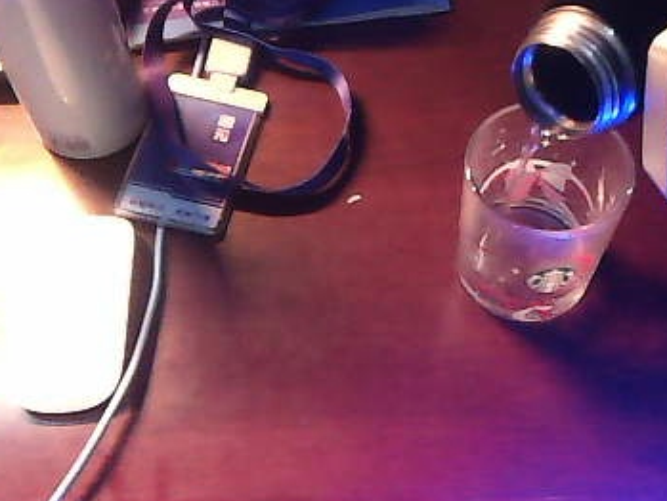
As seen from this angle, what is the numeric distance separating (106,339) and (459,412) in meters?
0.183

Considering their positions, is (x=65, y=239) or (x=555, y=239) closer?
(x=555, y=239)

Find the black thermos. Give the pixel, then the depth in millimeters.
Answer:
(604, 33), 337 millimeters

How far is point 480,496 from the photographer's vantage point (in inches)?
16.15

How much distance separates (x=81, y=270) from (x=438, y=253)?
0.191 m

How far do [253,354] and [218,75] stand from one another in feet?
0.614

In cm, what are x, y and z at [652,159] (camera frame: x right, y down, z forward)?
(12.8, -3.7, 33.9)

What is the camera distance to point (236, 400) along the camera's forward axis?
441 mm

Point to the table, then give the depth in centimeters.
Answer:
(365,387), 44.1 centimeters

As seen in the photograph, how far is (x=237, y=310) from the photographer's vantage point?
468mm

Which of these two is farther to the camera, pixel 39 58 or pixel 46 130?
pixel 46 130

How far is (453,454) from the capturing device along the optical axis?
0.421 metres

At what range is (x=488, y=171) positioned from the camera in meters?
0.422

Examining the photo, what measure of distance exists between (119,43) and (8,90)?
0.370 feet

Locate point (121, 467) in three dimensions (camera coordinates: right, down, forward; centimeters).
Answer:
(-10.1, 10.4, 42.6)

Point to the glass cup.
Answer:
(543, 218)

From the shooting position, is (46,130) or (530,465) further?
(46,130)

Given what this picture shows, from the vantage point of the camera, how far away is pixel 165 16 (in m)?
0.566

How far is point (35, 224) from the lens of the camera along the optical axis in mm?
501

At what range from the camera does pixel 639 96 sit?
348 millimetres
